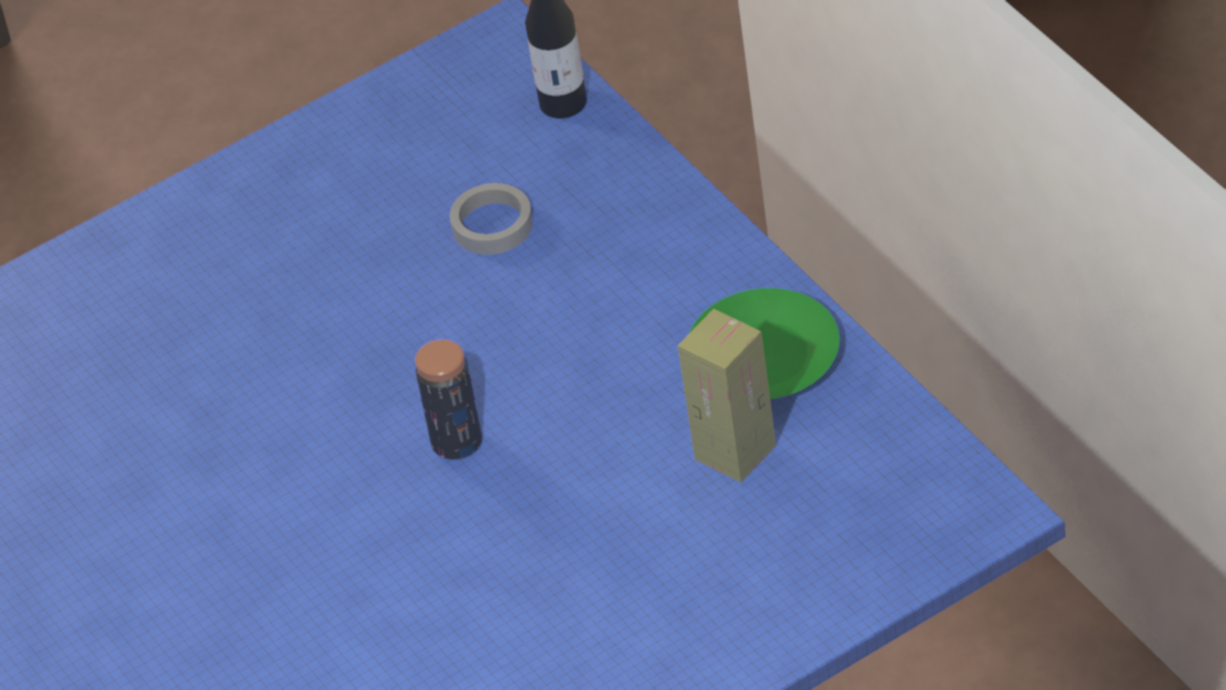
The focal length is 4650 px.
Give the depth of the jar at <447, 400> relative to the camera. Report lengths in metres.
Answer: 5.28 m
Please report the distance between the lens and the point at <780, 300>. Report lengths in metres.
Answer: 5.45 m
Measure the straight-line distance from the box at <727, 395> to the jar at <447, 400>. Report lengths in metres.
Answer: 0.33 m
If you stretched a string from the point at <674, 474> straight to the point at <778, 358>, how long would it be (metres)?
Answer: 0.21 m
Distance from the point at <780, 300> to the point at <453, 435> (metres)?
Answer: 0.43 m
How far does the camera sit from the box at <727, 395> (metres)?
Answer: 5.17 m
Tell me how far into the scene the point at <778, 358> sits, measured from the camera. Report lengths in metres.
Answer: 5.40 m
